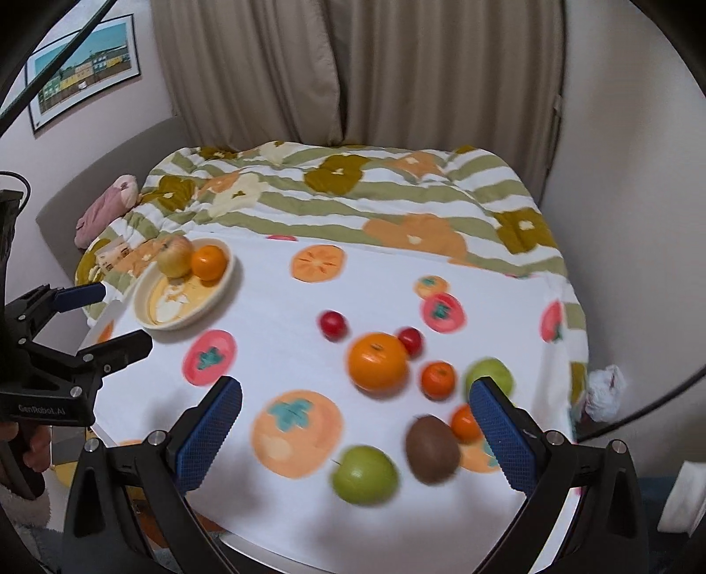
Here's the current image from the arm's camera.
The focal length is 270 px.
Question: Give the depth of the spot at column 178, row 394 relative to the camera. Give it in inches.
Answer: 10.6 inches.

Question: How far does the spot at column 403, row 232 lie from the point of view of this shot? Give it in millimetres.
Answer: 716 millimetres.

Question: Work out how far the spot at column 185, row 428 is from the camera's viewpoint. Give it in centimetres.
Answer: 6.8 centimetres.

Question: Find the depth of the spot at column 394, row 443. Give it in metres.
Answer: 0.234 metres.

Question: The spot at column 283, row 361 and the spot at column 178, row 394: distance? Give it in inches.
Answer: 5.8 inches.

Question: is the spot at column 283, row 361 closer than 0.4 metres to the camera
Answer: Yes.

